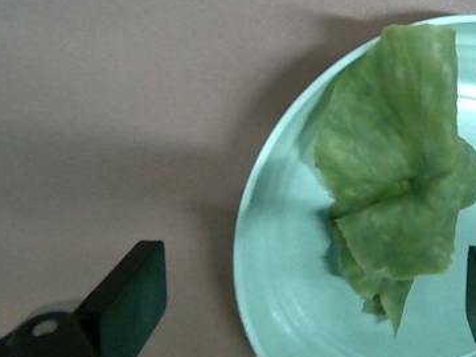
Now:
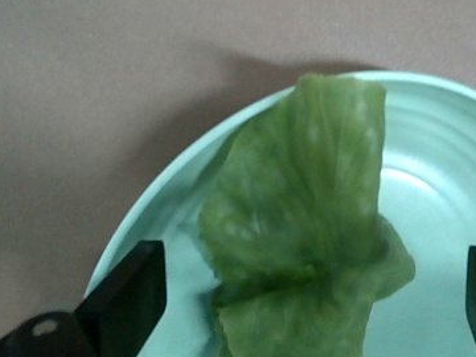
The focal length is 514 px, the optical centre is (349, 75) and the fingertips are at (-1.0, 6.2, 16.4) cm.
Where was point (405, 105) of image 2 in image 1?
[473, 42]
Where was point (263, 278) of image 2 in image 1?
[368, 193]
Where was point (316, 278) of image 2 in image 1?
[411, 190]
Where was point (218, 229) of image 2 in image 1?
[330, 157]
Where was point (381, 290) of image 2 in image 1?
[465, 197]
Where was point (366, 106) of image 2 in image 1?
[441, 46]
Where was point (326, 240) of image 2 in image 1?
[417, 157]
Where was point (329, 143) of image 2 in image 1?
[414, 79]
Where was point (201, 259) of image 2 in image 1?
[317, 183]
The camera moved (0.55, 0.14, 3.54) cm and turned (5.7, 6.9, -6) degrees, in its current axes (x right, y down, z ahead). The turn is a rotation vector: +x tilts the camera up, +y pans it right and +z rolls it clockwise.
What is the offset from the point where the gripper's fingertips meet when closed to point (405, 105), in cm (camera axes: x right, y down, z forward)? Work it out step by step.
In image 1: (473, 42)
Lens distortion: small
Without the rotation = (473, 42) rotated by (-5.7, -6.9, 6) degrees = (409, 103)
Parallax in x = 409 - 405 = 4 px, too small to triangulate
Depth ≈ 18.8 cm
Right of the camera = (x - centre x) × depth / focal length = (405 - 349) × 18.8 / 514 = 2.0 cm
Down from the camera = (y - centre y) × depth / focal length = (105 - 75) × 18.8 / 514 = 1.1 cm
From the fingertips = (right, down, depth) - fingertips = (2.0, 1.1, 18.8) - (-1.0, 6.2, 16.4) = (3.0, -5.1, 2.4) cm
Between the fingers? no
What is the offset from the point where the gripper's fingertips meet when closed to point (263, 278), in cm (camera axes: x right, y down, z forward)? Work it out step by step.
In image 1: (368, 193)
Lens distortion: small
Without the rotation = (368, 193) rotated by (-5.7, -6.9, 6) degrees = (290, 247)
Parallax in y = 247 - 278 = -31 px
Pixels from centre = 247 - 75 = 172 px
Depth = (focal length × move down - pixels from centre × move ahead) / parallax = (514 × 0.14 - 172 × 3.54) / (-31) = (71.96 - 608.88) / (-31) = -536.92 / (-31) = 17.3 cm
Right of the camera = (x - centre x) × depth / focal length = (263 - 349) × 17.3 / 514 = -2.9 cm
Down from the camera = (y - centre y) × depth / focal length = (278 - 75) × 17.3 / 514 = 6.8 cm
From the fingertips = (right, down, depth) - fingertips = (-2.9, 6.8, 17.3) - (-1.0, 6.2, 16.4) = (-1.9, 0.6, 0.9) cm
Between the fingers? maybe
